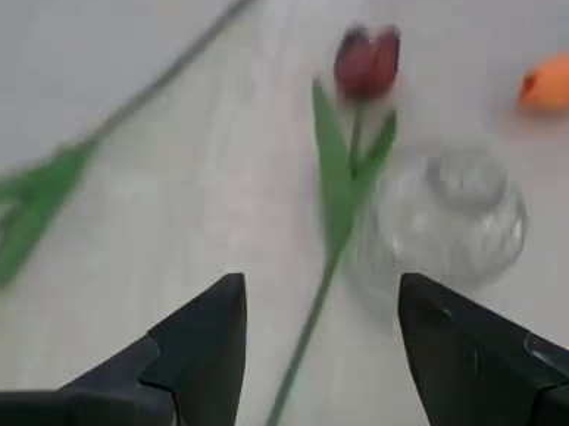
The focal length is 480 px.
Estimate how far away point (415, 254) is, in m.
0.177
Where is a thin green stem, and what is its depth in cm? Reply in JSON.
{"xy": [277, 410], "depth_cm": 23.0}
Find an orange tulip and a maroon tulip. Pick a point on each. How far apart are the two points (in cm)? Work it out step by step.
Orange tulip: pixel (560, 77), depth: about 28.7 cm
Maroon tulip: pixel (368, 55), depth: about 28.7 cm
Gap in the image plane: about 11.8 cm
Depth gap = 28.7 - 28.7 = 0.0 cm
Total distance = sqrt(gap in the image plane^2 + depth gap^2) = sqrt(11.8^2 + 0.0^2) = 11.8 cm
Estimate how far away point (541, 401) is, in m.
0.057
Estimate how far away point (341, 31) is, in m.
0.340
